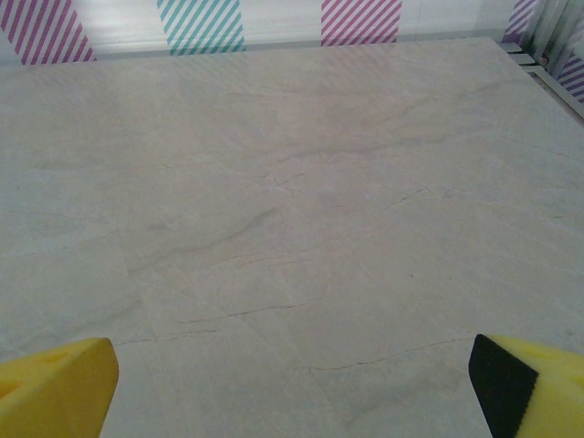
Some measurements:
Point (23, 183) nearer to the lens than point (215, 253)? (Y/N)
N
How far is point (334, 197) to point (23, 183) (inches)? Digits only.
8.9
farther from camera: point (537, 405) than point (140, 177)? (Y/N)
N
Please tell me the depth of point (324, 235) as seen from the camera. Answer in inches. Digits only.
8.5
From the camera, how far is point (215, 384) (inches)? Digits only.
6.3
